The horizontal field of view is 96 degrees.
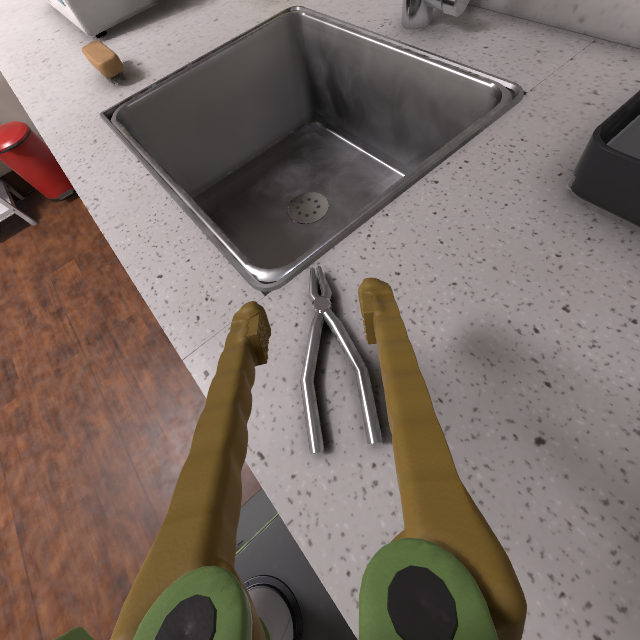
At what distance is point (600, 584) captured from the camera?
0.512ft

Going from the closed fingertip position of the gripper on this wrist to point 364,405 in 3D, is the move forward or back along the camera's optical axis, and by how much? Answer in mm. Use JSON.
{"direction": "forward", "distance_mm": 29}

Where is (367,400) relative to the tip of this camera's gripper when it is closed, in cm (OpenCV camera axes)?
(3.7, 6.2, 2.9)

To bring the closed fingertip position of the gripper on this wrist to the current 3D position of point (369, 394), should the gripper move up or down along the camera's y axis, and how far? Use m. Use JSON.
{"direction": "down", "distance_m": 0.059}

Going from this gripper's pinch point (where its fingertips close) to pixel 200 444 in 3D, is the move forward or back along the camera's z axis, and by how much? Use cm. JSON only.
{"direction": "back", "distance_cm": 9.1}

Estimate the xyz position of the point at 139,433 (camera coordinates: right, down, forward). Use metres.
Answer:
(-0.732, 0.460, 1.171)

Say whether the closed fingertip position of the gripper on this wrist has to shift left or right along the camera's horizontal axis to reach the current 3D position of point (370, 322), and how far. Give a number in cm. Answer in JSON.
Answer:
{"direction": "right", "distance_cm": 2.8}

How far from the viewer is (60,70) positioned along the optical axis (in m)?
0.529

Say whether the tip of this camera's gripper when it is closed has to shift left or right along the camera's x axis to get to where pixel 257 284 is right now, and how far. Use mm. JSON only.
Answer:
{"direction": "left", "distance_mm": 54}

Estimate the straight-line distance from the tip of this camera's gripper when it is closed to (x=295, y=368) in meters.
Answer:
0.074

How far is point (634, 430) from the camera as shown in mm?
183

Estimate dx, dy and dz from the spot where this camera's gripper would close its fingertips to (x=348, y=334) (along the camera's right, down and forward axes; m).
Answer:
(0.027, 0.018, 0.063)

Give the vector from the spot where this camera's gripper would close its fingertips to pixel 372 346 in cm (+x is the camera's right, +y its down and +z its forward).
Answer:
(4.6, 2.7, 5.6)

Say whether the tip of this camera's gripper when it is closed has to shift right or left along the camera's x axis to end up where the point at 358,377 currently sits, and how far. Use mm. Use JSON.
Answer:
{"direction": "right", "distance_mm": 32}

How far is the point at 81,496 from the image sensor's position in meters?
1.099

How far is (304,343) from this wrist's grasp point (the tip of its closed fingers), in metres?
0.070

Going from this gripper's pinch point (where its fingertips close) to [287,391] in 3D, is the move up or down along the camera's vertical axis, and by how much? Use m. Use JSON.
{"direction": "down", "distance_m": 0.061}

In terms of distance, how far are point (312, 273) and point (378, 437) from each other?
0.468 feet
